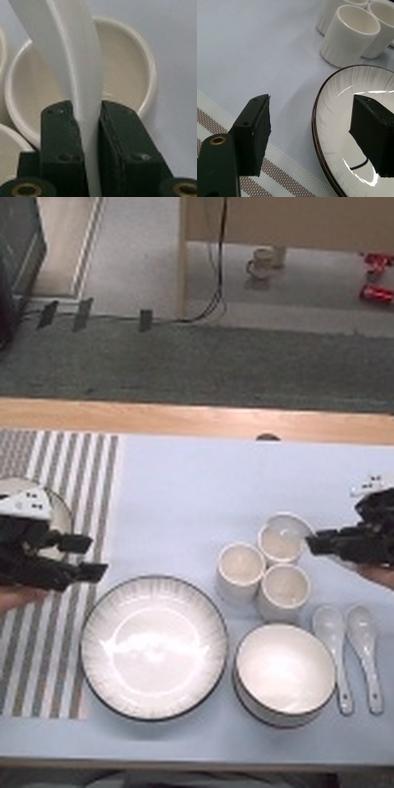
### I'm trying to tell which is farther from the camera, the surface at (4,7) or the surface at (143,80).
the surface at (4,7)

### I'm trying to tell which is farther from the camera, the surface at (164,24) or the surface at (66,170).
the surface at (164,24)

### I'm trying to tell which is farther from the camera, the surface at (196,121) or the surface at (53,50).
the surface at (196,121)

